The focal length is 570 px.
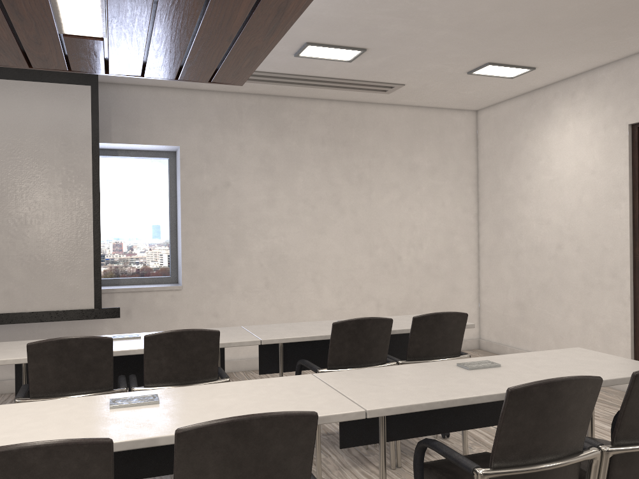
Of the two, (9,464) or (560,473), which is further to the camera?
(560,473)

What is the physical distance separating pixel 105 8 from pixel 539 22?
3.02 meters

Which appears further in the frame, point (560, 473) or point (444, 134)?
point (444, 134)

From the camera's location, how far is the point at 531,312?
240 inches

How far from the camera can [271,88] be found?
19.1ft

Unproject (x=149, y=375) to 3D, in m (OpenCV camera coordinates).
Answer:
(-0.86, 0.69, 2.86)

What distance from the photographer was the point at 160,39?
305 cm

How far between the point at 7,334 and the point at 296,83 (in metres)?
3.63

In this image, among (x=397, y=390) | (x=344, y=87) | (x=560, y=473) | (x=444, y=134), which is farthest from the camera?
(x=444, y=134)

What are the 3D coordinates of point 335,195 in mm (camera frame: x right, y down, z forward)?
(175, -492, 6330)

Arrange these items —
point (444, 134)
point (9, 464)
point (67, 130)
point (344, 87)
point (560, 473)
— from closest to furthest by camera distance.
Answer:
1. point (9, 464)
2. point (560, 473)
3. point (67, 130)
4. point (344, 87)
5. point (444, 134)

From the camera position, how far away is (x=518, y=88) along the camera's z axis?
19.5 ft

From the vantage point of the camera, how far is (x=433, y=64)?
506cm

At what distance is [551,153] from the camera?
5.81m

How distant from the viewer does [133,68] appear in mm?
3553

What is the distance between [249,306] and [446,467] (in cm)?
401

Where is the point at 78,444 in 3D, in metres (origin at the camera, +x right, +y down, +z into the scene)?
(-0.55, 0.47, 1.29)

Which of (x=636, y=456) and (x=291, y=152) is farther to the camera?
(x=291, y=152)

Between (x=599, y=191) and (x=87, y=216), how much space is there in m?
4.61

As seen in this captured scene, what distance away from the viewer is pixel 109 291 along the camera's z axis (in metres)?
5.50

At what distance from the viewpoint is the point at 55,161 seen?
4.78 m

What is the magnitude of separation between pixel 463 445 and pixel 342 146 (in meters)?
3.71

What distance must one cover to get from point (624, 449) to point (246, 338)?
210 centimetres
